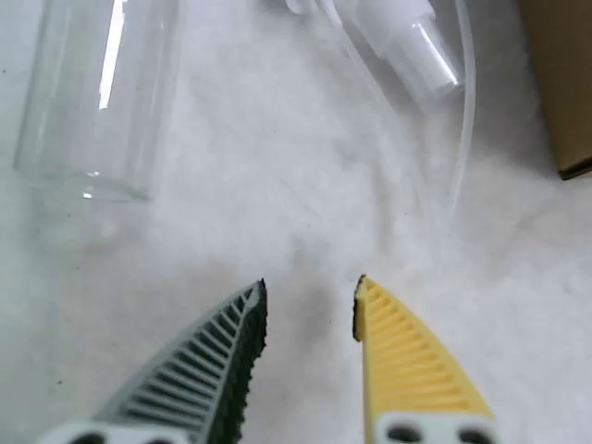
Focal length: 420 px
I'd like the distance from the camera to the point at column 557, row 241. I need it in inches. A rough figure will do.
The point at column 557, row 241 sits about 6 inches away.
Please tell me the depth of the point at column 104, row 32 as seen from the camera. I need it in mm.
About 168 millimetres from the camera.
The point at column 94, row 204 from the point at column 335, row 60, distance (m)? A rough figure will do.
Roughly 0.11 metres in a straight line.
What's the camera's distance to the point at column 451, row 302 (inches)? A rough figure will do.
I'd say 6 inches.
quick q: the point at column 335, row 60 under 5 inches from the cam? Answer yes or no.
no
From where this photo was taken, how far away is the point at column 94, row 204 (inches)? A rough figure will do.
I'd estimate 6 inches.
